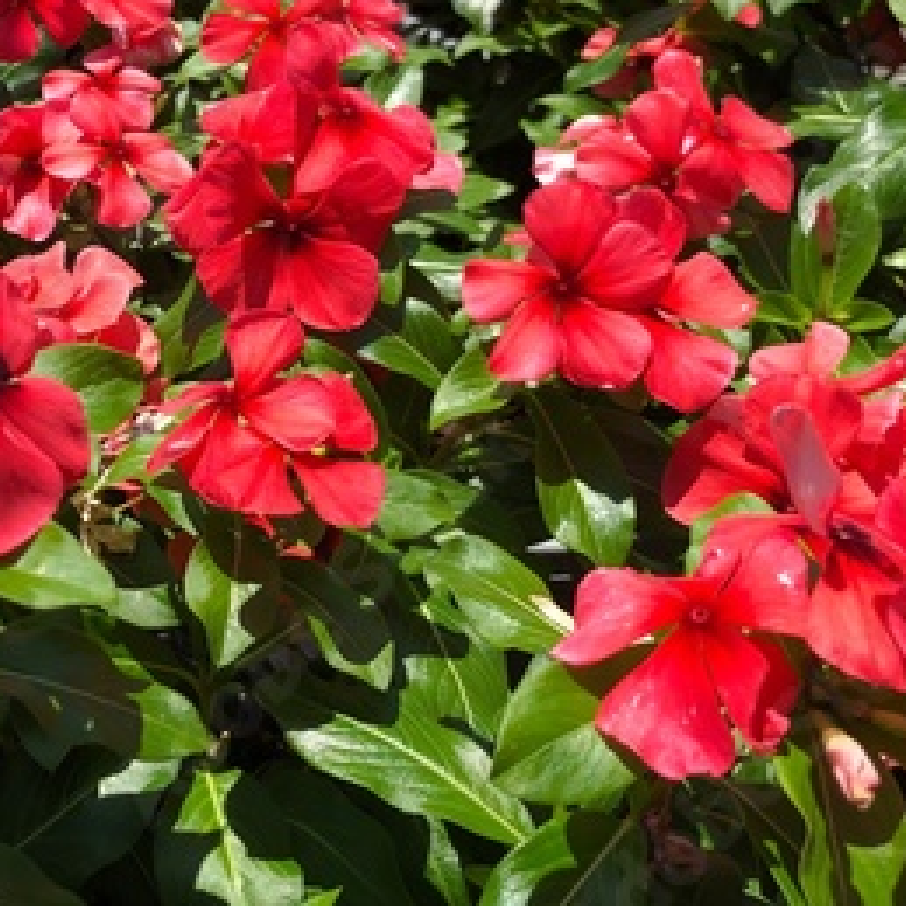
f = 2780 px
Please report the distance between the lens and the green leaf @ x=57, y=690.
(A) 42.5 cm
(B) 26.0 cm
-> (A)
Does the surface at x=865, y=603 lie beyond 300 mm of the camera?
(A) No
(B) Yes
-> (B)
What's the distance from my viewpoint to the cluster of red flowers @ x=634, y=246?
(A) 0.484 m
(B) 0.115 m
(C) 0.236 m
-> (A)
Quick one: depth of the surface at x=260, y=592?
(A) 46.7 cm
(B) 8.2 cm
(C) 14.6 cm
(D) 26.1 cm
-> (A)
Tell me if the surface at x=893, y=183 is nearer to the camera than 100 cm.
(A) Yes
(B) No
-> (A)
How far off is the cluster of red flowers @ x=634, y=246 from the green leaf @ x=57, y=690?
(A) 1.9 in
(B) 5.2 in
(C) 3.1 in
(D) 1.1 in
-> (B)
